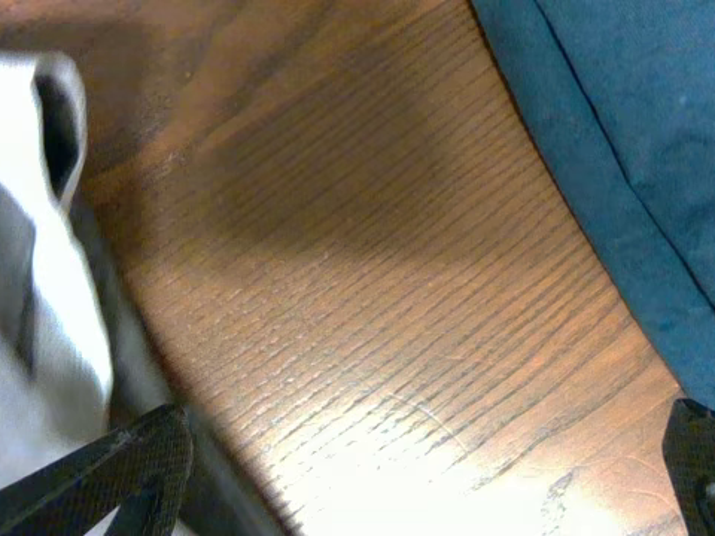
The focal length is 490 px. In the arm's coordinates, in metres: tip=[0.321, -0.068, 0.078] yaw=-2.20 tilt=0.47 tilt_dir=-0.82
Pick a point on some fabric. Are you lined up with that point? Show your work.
Fabric: at (714, 109)
Where the gripper would land: (401, 366)
Offset right in the image ~ 0.117 m
Offset up in the image ~ 0.099 m
Image right, in the arm's axes = (cos(yaw), sin(yaw)) = (cos(-2.20), sin(-2.20)) = (-0.589, -0.808)
Image up, in the arm's axes = (-sin(yaw), cos(yaw)) = (0.808, -0.589)
Move = offset right * image right + offset up * image up = 0.117 * (-0.589, -0.808) + 0.099 * (0.808, -0.589) = (0.011, -0.153) m
New position = tip + move = (0.321, -0.068) + (0.011, -0.153) = (0.332, -0.221) m
Distance to move = sqrt(0.011**2 + (-0.153)**2) = 0.153 m
Lined up (within 0.02 m)? 0.153 >= 0.02, so no
